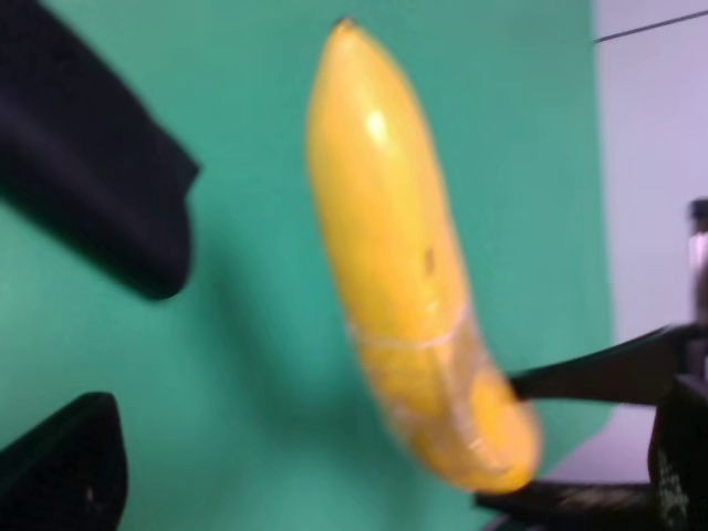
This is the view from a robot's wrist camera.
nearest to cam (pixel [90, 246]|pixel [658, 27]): Pixel [90, 246].
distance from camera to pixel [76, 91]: 231 millimeters.
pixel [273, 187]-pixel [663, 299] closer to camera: Pixel [273, 187].
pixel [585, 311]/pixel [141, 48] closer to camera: Pixel [141, 48].
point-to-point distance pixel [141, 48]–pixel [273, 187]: 91 millimeters.
